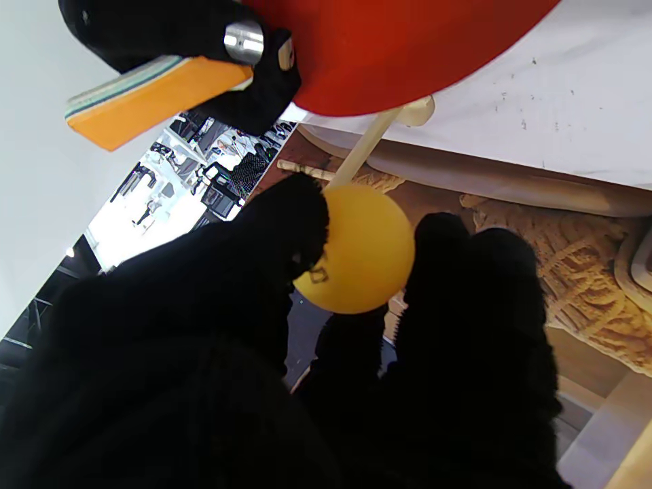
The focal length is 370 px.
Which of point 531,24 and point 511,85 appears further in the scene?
point 511,85

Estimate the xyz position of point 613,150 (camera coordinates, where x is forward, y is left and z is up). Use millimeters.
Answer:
(356, -258, 85)

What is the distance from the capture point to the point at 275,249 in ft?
0.25

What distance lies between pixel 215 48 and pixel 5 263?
1.09 meters

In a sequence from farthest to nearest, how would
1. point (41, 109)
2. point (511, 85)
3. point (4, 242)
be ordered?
point (4, 242) → point (41, 109) → point (511, 85)

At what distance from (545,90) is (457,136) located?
14.5 cm

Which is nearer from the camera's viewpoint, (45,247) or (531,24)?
(531,24)

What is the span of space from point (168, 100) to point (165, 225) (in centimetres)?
354.1

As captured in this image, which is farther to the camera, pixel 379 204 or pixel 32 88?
pixel 32 88

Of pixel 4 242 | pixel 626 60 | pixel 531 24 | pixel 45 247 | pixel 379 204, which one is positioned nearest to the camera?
pixel 379 204

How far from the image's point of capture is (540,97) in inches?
13.57

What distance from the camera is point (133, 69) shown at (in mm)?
165

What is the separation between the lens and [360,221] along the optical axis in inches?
4.15

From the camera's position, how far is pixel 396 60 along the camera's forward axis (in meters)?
0.18

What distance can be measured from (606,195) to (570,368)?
22.3cm

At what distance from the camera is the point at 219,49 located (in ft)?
0.47

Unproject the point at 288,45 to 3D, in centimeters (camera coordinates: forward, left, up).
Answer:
(15.1, 1.6, 8.1)

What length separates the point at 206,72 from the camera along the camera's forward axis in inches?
6.31

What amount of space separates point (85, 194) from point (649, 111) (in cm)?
114.8

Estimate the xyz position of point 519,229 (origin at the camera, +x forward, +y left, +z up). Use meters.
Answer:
(0.541, -0.268, 0.021)

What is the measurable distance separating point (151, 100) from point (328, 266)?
0.13 meters

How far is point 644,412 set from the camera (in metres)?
0.36

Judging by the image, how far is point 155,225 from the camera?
11.137 feet
